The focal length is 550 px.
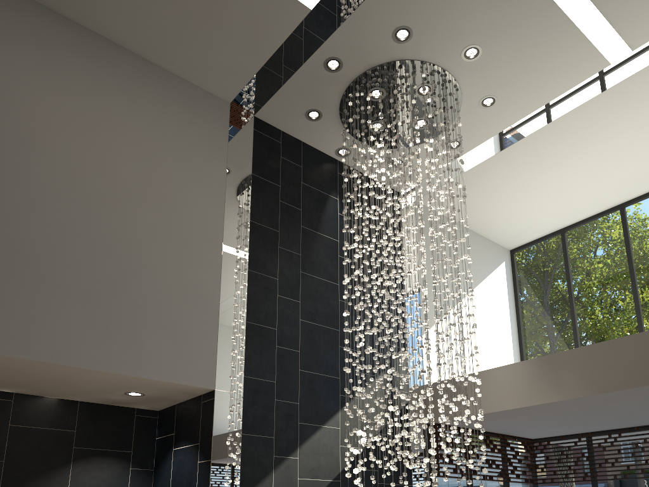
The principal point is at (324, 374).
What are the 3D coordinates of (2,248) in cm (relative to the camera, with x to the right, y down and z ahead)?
(-243, -95, 412)

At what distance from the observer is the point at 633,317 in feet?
24.0

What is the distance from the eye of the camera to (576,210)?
25.8ft

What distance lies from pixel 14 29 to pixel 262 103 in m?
2.31

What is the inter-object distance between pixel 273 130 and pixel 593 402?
14.8 feet

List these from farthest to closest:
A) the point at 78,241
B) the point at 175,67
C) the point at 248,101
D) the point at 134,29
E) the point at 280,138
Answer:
1. the point at 280,138
2. the point at 248,101
3. the point at 175,67
4. the point at 134,29
5. the point at 78,241

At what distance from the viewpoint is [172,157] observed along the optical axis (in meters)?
5.23

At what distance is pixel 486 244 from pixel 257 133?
4227mm

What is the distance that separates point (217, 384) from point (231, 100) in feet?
10.1

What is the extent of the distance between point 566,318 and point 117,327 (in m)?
6.37

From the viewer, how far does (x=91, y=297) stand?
4.47m

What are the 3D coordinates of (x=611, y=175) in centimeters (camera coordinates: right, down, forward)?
(371, -257, 705)

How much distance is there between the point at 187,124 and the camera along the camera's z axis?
542cm

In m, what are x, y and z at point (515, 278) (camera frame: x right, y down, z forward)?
(3.09, -1.56, 8.84)

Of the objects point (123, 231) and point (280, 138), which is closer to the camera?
point (123, 231)

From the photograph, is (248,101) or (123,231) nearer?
(123,231)

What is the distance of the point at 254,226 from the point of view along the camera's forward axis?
5702 mm

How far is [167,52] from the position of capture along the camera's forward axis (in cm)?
520

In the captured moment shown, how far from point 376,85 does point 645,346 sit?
3.65m

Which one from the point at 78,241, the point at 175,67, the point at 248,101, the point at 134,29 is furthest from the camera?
the point at 248,101

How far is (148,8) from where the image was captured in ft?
15.6

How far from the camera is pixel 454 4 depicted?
4.71 metres
